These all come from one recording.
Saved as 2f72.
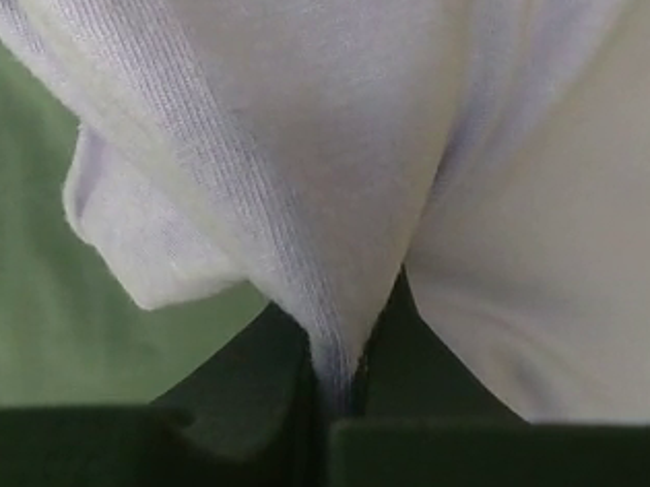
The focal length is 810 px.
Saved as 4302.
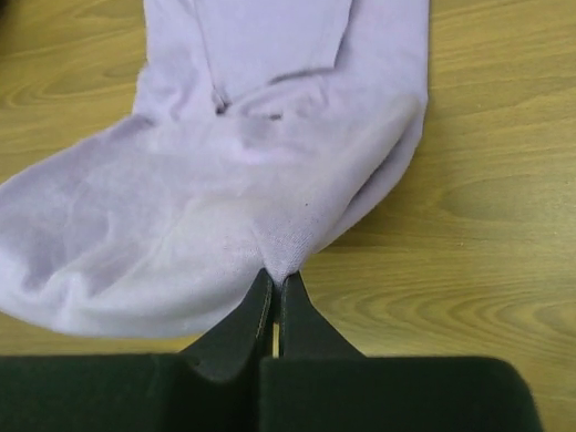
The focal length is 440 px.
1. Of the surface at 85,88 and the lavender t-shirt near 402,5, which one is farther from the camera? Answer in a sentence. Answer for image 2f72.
Ranking the lavender t-shirt near 402,5 and the surface at 85,88 by depth, the farther comes out as the lavender t-shirt near 402,5.
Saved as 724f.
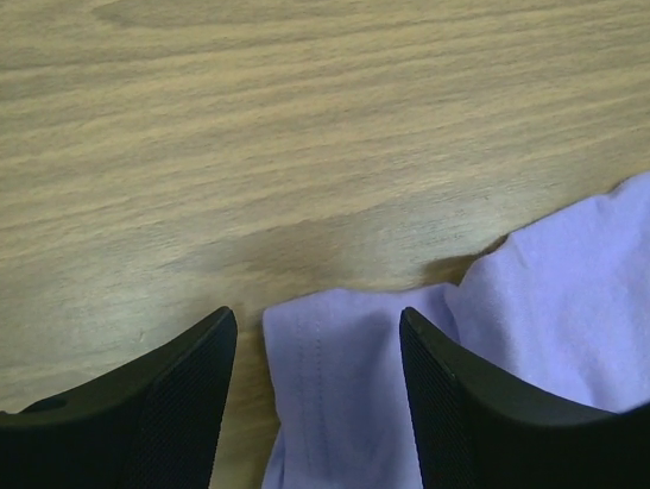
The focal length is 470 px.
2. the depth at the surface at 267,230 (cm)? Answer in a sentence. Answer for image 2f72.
The z-distance from the camera to the surface at 267,230 is 9.8cm.
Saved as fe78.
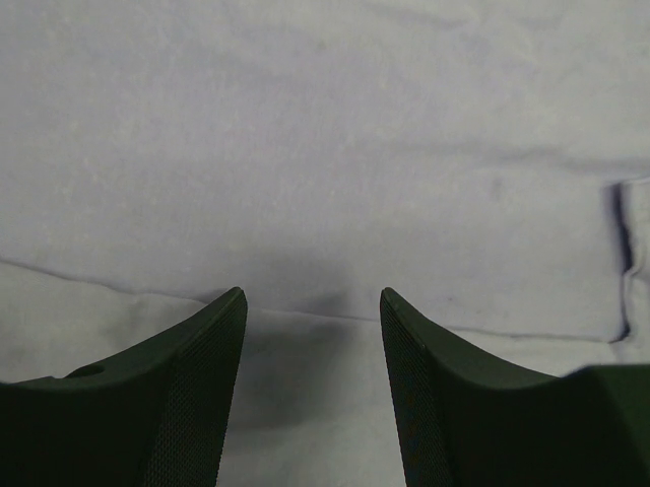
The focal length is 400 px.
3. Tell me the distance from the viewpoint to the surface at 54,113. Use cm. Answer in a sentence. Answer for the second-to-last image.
From the look of it, the surface at 54,113 is 16.5cm from the camera.
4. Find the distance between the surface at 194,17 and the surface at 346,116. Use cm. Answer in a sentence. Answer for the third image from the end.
The 3D distance between the surface at 194,17 and the surface at 346,116 comes to 17.2cm.
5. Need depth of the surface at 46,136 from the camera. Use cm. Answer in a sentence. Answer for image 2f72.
In camera coordinates, the surface at 46,136 has a depth of 33.3cm.
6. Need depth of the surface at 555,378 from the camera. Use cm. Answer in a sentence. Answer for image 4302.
The picture puts the surface at 555,378 at a depth of 23.6cm.
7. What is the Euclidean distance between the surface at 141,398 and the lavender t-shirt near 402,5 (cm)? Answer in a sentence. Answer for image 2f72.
The straight-line distance between the surface at 141,398 and the lavender t-shirt near 402,5 is 21.3cm.
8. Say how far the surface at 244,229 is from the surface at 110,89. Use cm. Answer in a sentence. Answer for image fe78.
The straight-line distance between the surface at 244,229 and the surface at 110,89 is 7.1cm.
